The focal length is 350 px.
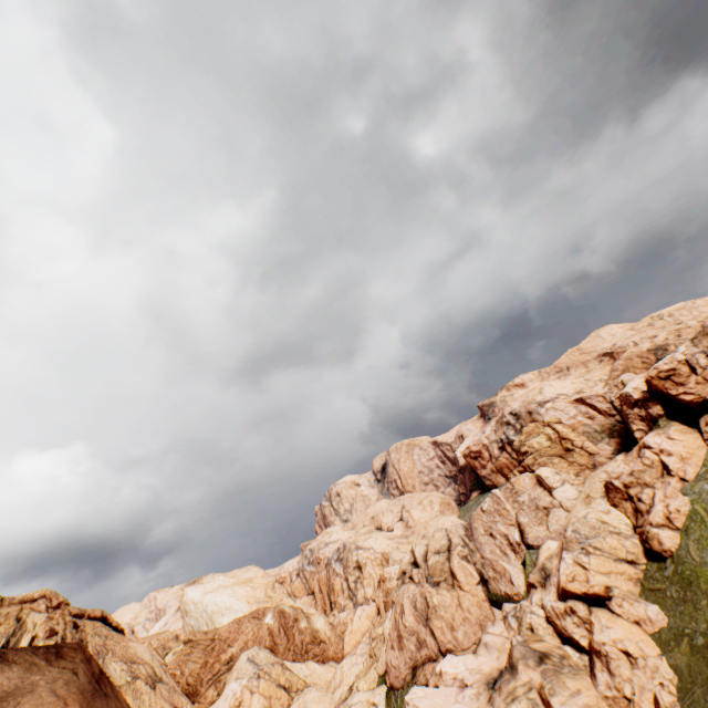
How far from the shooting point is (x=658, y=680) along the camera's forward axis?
60.4 ft

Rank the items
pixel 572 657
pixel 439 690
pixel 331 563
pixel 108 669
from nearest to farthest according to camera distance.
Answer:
1. pixel 572 657
2. pixel 439 690
3. pixel 108 669
4. pixel 331 563

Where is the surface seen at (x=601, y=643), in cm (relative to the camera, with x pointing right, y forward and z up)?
(1513, 2166, -1770)

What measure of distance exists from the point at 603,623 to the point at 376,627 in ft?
81.0

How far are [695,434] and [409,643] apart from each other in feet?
93.8

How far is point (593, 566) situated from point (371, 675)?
82.4ft

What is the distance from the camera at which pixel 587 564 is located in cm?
2452

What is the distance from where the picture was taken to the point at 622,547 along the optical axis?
2452 centimetres

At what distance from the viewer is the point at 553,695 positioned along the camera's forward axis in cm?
1978

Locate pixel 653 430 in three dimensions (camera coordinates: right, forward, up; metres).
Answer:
(24.18, 28.61, -6.21)

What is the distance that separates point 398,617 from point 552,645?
47.4ft

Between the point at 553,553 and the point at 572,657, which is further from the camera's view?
the point at 553,553

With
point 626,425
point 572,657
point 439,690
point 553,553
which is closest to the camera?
point 572,657

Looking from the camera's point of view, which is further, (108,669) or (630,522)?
(108,669)

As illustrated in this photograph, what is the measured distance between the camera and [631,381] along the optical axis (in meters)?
33.4

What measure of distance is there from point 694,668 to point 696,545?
653 centimetres

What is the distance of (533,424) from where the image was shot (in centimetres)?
3991

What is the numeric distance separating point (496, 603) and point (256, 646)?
1319 inches

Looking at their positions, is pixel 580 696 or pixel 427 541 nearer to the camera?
pixel 580 696

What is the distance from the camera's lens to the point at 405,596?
110 ft

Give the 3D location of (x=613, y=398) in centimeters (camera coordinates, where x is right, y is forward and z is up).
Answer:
(2537, 3462, -438)

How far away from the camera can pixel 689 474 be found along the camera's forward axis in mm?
24281

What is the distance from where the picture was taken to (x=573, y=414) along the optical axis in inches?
1501
